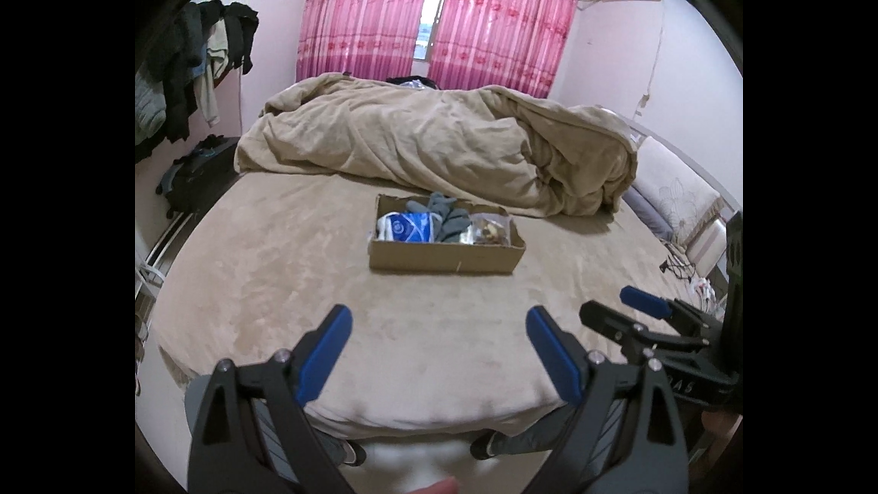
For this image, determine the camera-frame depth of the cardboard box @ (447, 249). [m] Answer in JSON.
{"value_m": 0.345}

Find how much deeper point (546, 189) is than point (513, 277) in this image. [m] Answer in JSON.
{"value_m": 0.194}

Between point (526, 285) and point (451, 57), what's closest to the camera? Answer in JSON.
{"value": "point (526, 285)"}

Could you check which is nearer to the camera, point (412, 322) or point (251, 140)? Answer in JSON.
{"value": "point (412, 322)"}

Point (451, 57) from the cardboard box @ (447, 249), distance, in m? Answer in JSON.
{"value_m": 2.676}

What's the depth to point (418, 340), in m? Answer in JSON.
{"value_m": 0.294}

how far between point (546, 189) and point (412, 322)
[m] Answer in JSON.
{"value_m": 0.529}

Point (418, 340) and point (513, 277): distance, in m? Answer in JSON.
{"value_m": 0.214}

